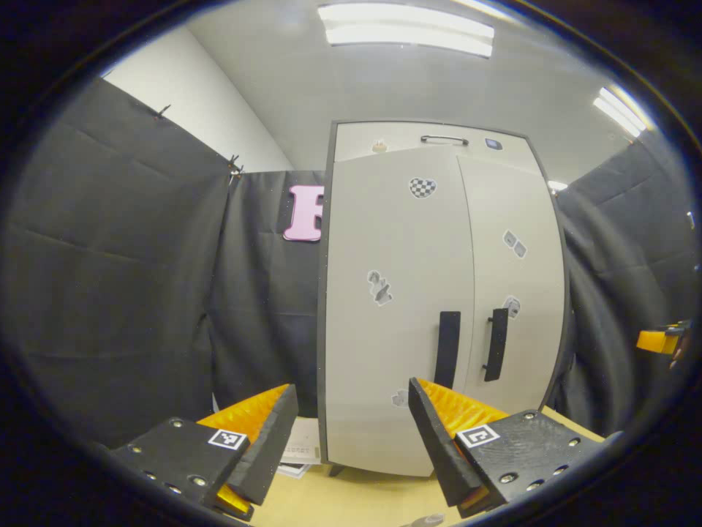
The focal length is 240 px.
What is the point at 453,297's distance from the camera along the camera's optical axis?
366 mm

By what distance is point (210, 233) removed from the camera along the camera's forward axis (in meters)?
1.00

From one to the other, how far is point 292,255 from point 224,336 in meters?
0.54

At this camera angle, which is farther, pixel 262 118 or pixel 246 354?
pixel 262 118

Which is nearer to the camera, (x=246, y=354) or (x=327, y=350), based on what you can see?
(x=327, y=350)

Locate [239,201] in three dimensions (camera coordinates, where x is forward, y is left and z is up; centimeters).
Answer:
(113.6, 60.7, 38.8)

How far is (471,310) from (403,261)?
0.509 feet

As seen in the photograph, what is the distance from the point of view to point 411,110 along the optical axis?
2.00 m

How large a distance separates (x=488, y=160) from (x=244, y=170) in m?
1.36

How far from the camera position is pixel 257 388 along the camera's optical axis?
872 mm

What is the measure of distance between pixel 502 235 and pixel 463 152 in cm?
25.5

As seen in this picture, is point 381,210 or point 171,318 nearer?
point 381,210

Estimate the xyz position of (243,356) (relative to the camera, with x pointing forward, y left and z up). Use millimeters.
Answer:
(902, 487, -479)

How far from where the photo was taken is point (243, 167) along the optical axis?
51.67 inches

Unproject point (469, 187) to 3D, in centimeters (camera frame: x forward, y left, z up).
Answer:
(40.0, -23.7, 17.3)

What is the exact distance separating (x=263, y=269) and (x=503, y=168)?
102.4 centimetres

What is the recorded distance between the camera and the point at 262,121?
2.12 meters

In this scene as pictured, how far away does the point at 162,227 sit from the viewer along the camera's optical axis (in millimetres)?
731

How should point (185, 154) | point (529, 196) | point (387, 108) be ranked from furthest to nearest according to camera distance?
point (387, 108)
point (185, 154)
point (529, 196)

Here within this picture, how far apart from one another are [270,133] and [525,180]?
291.0 cm

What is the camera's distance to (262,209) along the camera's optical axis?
44.76 inches

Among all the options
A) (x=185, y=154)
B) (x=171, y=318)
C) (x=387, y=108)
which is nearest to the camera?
(x=171, y=318)

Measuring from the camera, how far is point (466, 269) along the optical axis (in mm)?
372
